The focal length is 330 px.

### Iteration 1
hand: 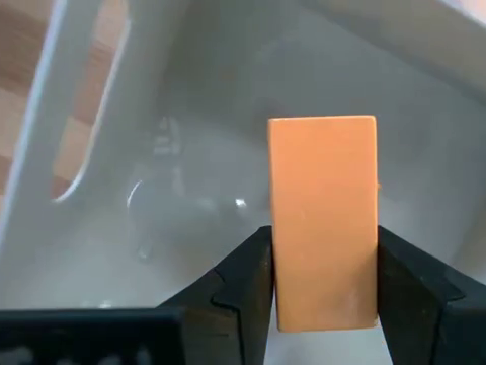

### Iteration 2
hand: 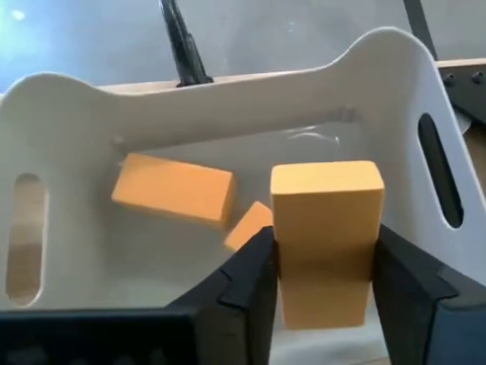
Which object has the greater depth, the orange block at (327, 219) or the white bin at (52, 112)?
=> The white bin.
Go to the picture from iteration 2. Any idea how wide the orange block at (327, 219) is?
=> 0.027 m.
